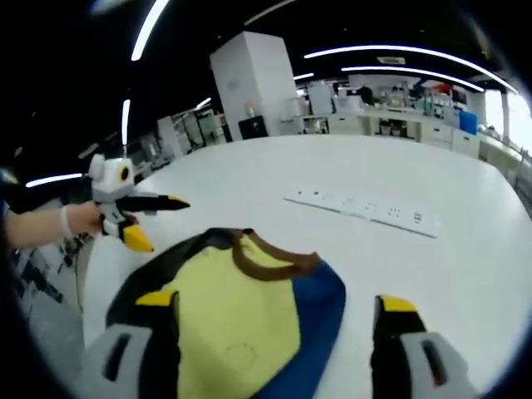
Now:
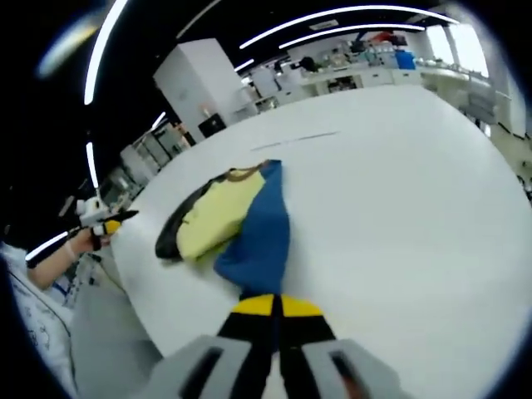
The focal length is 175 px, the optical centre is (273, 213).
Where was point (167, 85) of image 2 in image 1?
[220, 69]
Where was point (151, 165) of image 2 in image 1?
[183, 143]
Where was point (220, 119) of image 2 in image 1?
[263, 123]
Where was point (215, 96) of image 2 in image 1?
[264, 98]
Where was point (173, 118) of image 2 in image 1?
[216, 106]
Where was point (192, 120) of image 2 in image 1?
[234, 115]
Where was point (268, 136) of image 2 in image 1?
[320, 184]
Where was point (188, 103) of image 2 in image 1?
[235, 95]
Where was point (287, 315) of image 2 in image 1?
on the gripper
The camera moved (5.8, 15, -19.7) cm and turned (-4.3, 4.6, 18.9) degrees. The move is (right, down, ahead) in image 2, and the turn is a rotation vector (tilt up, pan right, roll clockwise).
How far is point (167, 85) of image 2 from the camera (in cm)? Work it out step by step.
In image 1: (220, 69)
Lens distortion: too large to triangulate
Depth ≈ 220.8 cm
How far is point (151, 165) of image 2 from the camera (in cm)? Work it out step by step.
In image 1: (183, 143)
Lens distortion: too large to triangulate
Depth ≈ 462.2 cm
